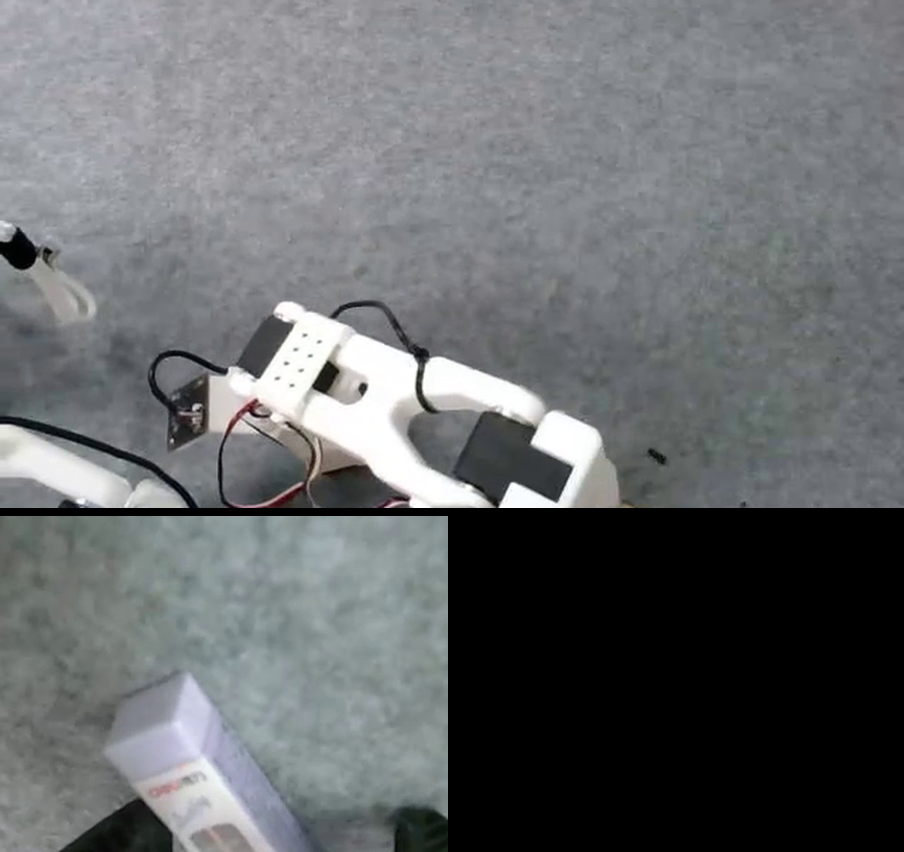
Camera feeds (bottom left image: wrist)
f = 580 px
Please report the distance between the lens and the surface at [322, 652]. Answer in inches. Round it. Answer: 4 in
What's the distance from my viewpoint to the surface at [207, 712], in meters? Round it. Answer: 0.11 m
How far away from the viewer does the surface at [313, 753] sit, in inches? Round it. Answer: 4 in
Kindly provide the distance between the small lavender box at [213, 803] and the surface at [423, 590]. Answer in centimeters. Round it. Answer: 5 cm
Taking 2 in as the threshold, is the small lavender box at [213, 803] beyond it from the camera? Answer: Yes
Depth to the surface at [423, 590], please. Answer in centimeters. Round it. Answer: 9 cm
